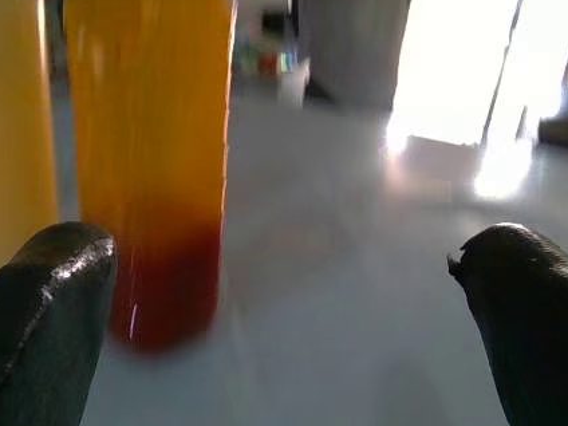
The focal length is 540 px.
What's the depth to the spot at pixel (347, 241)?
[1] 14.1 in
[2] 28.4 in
1
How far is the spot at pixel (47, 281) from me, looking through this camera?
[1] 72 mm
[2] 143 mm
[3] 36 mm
1
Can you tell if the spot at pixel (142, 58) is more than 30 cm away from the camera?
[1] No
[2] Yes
1
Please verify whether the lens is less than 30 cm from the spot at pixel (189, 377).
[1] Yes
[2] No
1
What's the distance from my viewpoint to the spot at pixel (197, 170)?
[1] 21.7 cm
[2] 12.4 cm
1
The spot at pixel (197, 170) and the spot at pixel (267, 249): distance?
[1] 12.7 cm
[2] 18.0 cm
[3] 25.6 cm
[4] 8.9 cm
1
